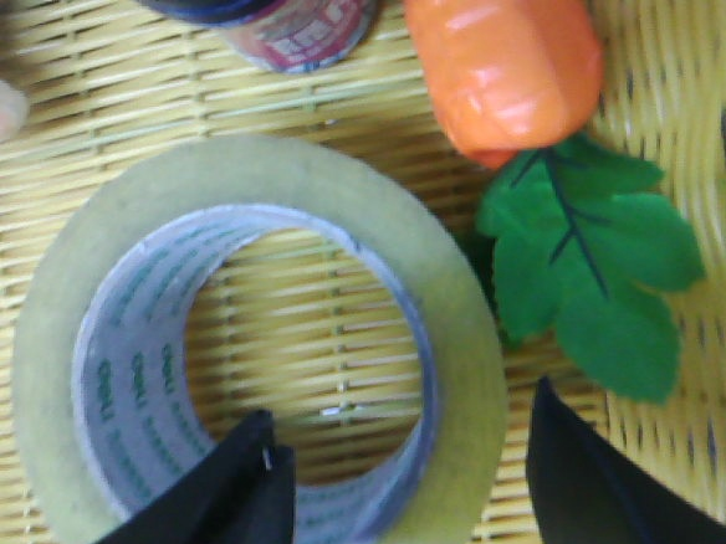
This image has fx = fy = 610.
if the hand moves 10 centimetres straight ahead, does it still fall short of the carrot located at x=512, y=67 No
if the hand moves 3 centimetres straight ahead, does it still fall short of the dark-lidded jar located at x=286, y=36 Yes
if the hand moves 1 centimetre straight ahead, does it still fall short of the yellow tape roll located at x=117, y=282 Yes
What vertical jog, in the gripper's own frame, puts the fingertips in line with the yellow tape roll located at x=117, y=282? Up: 0.9 inches
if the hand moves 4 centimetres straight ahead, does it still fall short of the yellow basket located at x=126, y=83 Yes
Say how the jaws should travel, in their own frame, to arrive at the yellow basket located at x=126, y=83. Left: 3.3 inches, up: 2.4 inches, forward: 3.7 inches
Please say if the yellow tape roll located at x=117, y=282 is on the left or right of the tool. Left
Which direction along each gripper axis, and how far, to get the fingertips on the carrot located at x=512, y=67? Right: 0.9 inches, up: 2.7 inches, forward: 1.8 inches
